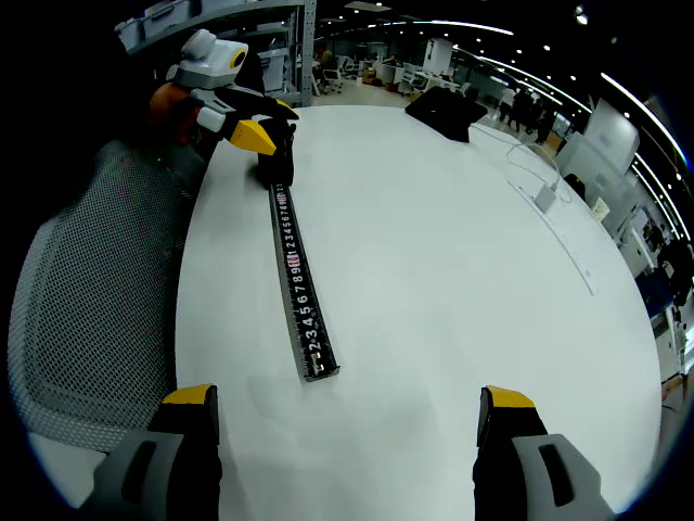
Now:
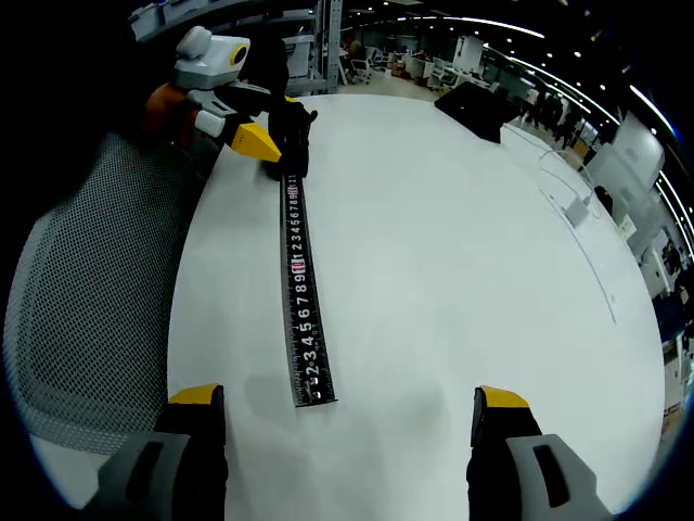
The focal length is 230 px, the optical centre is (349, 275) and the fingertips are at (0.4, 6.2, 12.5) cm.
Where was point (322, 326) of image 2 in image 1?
[320, 310]
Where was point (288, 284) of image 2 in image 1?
[286, 275]
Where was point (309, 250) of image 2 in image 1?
[302, 247]
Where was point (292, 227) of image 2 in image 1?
[284, 228]
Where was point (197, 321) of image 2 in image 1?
[200, 325]
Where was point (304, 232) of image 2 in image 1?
[295, 232]
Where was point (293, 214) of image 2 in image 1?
[284, 218]
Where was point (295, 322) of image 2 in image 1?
[295, 308]
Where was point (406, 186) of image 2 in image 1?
[383, 188]
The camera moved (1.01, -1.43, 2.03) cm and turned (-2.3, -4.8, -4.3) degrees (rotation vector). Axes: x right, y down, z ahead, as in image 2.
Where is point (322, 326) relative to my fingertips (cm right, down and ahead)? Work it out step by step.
Match in image 1: (320, 310)
Lens distortion: small
Corrected for the turn = (320, 310) rotated by (2.3, 4.8, 4.3) degrees = (337, 299)
Shift in y = 299 - 326 = -27 px
Pixels from centre = 299 - 275 = 24 px
Depth = (focal length * move down - pixels from centre * move ahead) / shift = (230 * (-1.43) - 24 * 2.03) / (-27) = (-328.9 - 48.72) / (-27) = -377.62 / (-27) = 14.0 cm
Right of the camera = (x - centre x) * depth / focal length = (322 - 349) * 14.0 / 230 = -1.6 cm
Down from the camera = (y - centre y) * depth / focal length = (326 - 275) * 14.0 / 230 = 3.1 cm
From the fingertips = (right, down, depth) - fingertips = (-1.6, 3.1, 14.0) - (0.4, 6.2, 12.5) = (-2.0, -3.1, 1.5) cm
Is that point where the fingertips would close? no
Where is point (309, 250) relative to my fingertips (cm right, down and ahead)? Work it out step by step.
Match in image 1: (302, 247)
Lens distortion: small
Corrected for the turn = (302, 247) rotated by (2.3, 4.8, 4.3) degrees = (324, 235)
Shift in x = 324 - 309 = 15 px
Pixels from centre = 324 - 349 = -25 px
Depth = (focal length * move right - pixels from centre * move ahead) / shift = (230 * 1.01 - (-25) * 2.03) / 15 = (232.3 - (-50.75)) / 15 = 283.05 / 15 = 18.9 cm
Right of the camera = (x - centre x) * depth / focal length = (309 - 349) * 18.9 / 230 = -3.3 cm
Down from the camera = (y - centre y) * depth / focal length = (250 - 275) * 18.9 / 230 = -2.1 cm
From the fingertips = (right, down, depth) - fingertips = (-3.3, -2.1, 18.9) - (0.4, 6.2, 12.5) = (-3.7, -8.3, 6.4) cm
Is that point where the fingertips would close? no
